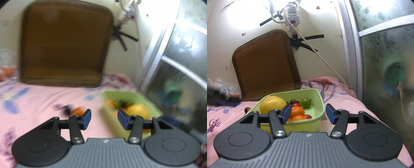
Can you see whether the spot at x=87, y=60 or the spot at x=94, y=123 is farther from the camera?
=> the spot at x=87, y=60
Can you see whether the spot at x=63, y=108 or the spot at x=83, y=96 is farther from the camera?
=> the spot at x=83, y=96
Can you see whether the dark small fruit near x=67, y=110 or the spot at x=47, y=132 is farther from the camera?
=> the dark small fruit near x=67, y=110
